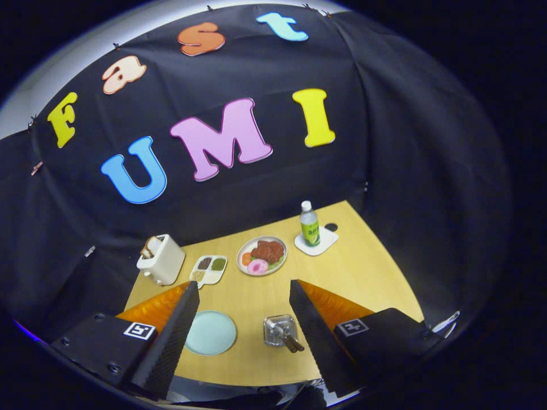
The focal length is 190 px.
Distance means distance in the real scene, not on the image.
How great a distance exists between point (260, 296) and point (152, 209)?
2.256ft

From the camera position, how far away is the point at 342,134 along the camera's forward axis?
81.9 cm

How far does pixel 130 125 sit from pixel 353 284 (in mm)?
1100

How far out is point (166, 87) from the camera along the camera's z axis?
1.741ft

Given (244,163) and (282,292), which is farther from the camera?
(244,163)

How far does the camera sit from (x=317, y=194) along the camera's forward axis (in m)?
0.953

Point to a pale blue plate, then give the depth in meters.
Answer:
(211, 332), 0.423 meters

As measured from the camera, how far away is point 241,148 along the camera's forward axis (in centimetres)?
75.5

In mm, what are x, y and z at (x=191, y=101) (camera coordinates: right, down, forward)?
(-311, -494, 599)

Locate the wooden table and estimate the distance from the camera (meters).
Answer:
[366, 273], 0.506 meters

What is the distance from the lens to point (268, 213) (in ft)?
3.088

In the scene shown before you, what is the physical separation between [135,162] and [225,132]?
442mm

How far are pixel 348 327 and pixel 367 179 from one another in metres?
1.104

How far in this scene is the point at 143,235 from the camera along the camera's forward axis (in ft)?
2.764

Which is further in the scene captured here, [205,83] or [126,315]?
[205,83]

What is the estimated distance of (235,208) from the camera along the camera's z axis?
88.8 cm

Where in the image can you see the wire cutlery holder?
[279,329]

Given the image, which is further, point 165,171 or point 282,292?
point 165,171

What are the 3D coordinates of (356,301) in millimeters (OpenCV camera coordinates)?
(253, 307, 428)

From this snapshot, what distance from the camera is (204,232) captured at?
3.004ft

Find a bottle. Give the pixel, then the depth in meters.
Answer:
(309, 224), 0.604 meters
